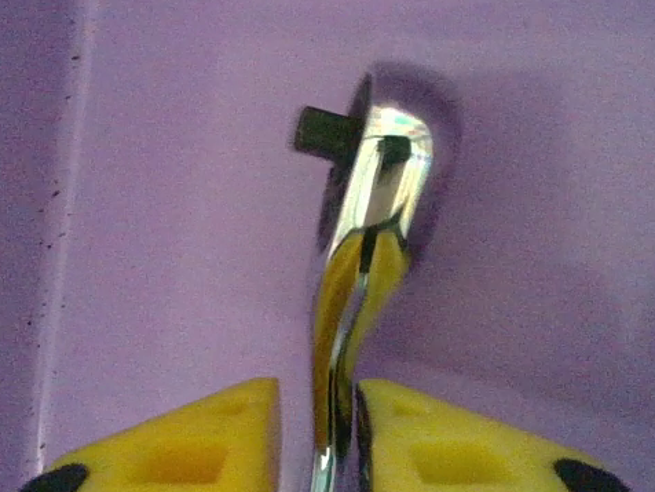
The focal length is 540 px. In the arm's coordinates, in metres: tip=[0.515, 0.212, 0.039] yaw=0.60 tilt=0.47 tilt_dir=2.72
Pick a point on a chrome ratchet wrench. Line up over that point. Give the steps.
Chrome ratchet wrench: pixel (377, 188)
Spot straight below the gripper: (317, 407)
Error right in the image ≈ 0.012 m
Error up in the image ≈ 0.038 m
Image right, in the arm's axes = (cos(yaw), sin(yaw)) = (cos(0.60), sin(0.60)) = (0.825, 0.565)
Image up, in the arm's axes = (-sin(yaw), cos(yaw)) = (-0.565, 0.825)
Move = error right × image right + error up × image up = 0.012 × (0.825, 0.565) + 0.038 × (-0.565, 0.825) = (-0.012, 0.038) m
Target = tip + move = (0.515, 0.212) + (-0.012, 0.038) = (0.503, 0.250) m
Distance to move = √((-0.012)² + 0.038²) = 0.040 m
Lined up before moving (within 0.02 m)? 0.040 ≥ 0.02, so no
